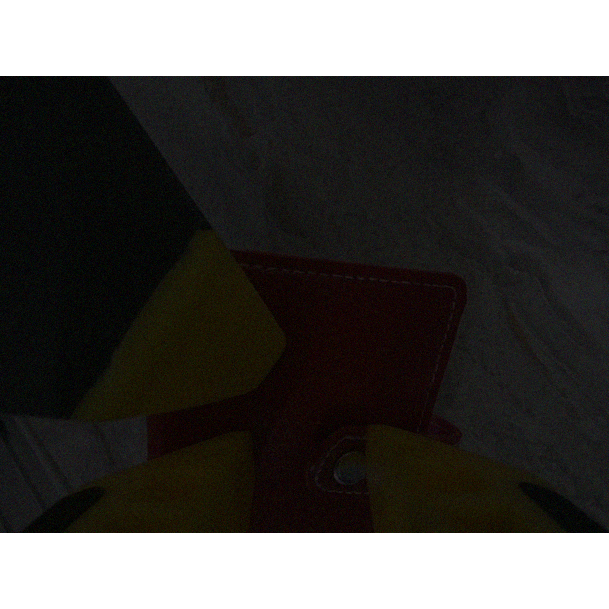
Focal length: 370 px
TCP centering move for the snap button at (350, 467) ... right 1.0cm and down 0.4cm
